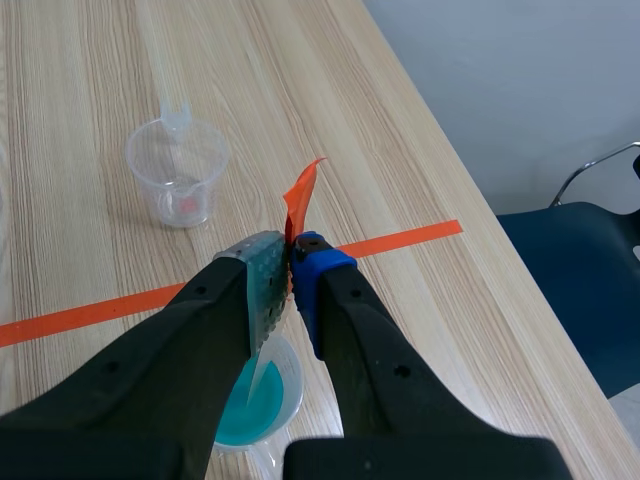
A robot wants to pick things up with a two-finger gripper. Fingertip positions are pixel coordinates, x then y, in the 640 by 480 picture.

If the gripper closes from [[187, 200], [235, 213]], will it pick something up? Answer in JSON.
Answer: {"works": false, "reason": "finger_hits_object"}

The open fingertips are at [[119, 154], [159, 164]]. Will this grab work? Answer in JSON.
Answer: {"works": true}

